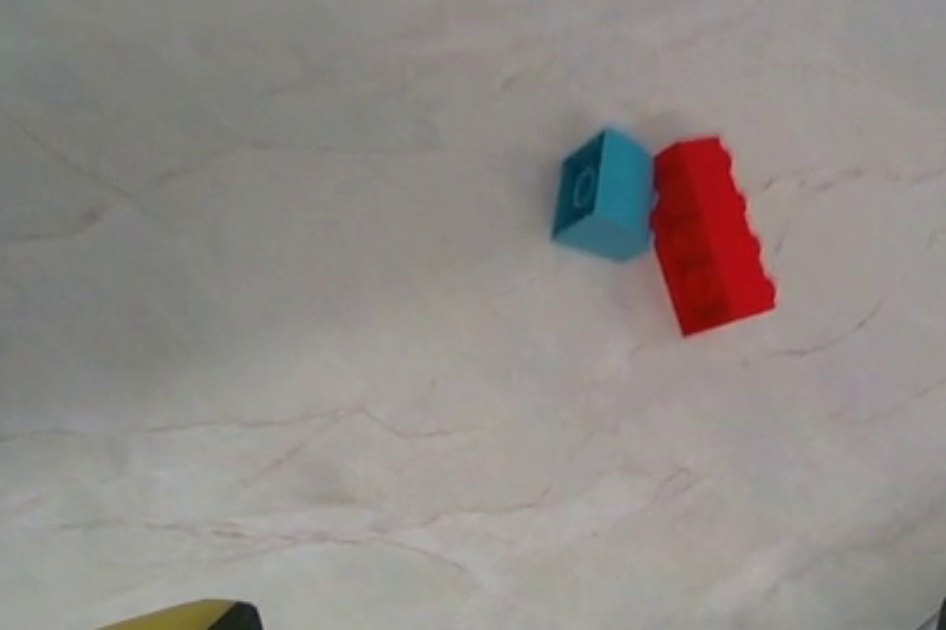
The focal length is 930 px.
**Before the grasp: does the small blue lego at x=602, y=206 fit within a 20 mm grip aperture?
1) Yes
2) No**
2

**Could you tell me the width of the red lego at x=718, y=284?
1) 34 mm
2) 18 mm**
1

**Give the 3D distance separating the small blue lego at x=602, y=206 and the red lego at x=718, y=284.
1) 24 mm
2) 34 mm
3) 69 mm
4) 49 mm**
4

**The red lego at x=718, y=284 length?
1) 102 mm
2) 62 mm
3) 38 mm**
2

